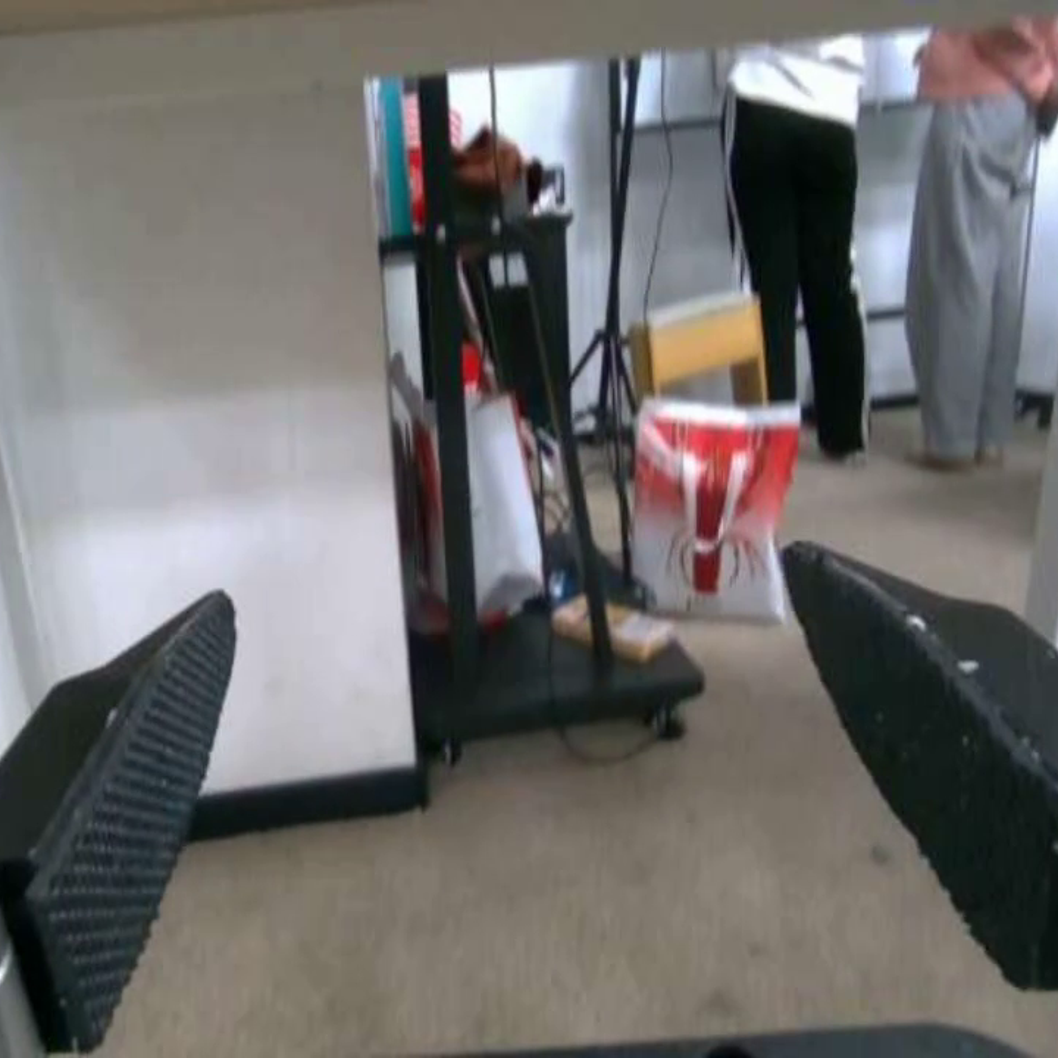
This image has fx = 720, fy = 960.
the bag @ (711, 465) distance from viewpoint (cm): 131.5
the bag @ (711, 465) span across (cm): 25.4
